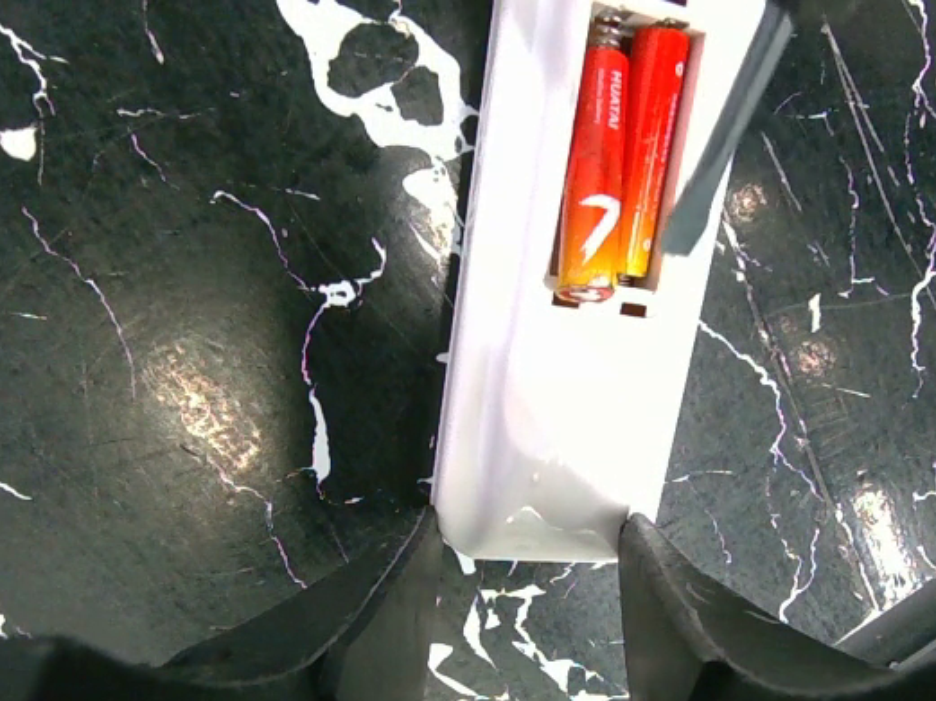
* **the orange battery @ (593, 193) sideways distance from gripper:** 0.5 inches to the right
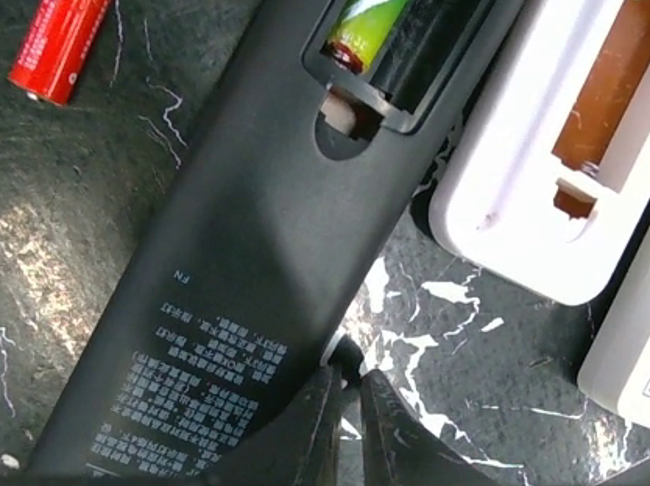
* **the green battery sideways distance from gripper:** 0.2 inches to the right
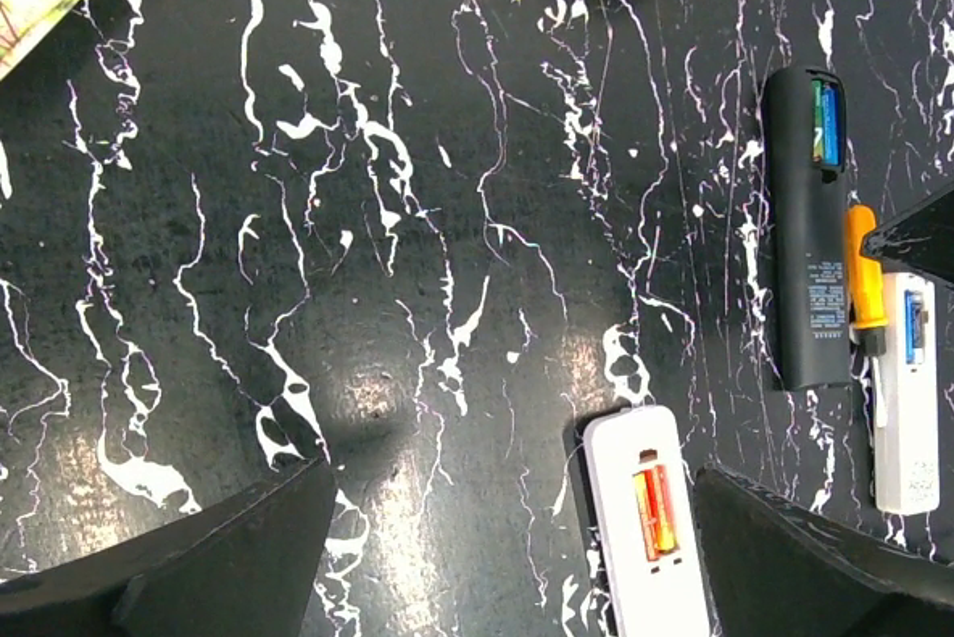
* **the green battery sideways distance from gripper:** 6.6 inches to the right
